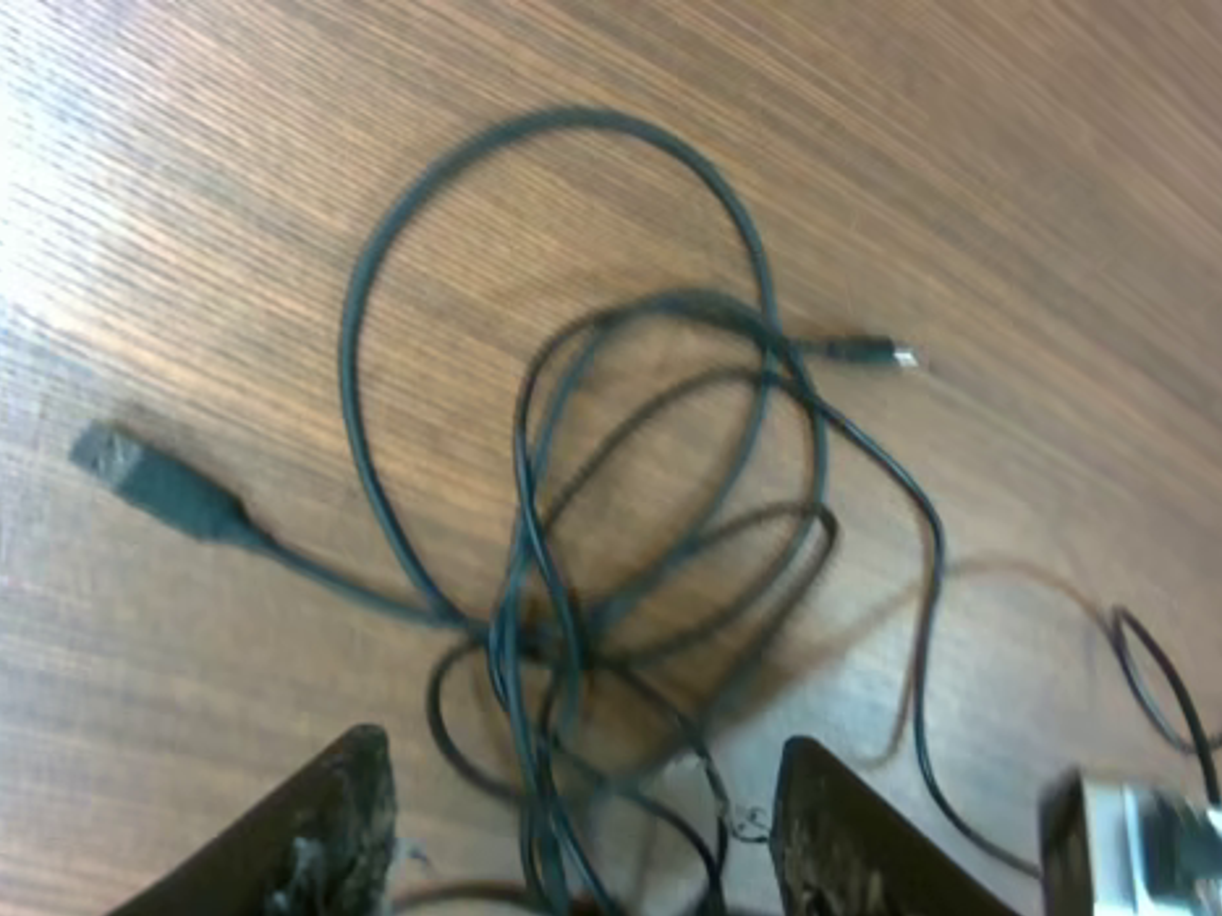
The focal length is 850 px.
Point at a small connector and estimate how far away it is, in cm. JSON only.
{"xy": [150, 475], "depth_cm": 20.6}
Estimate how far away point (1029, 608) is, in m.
0.314
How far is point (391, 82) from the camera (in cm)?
22.2
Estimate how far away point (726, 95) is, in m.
0.253
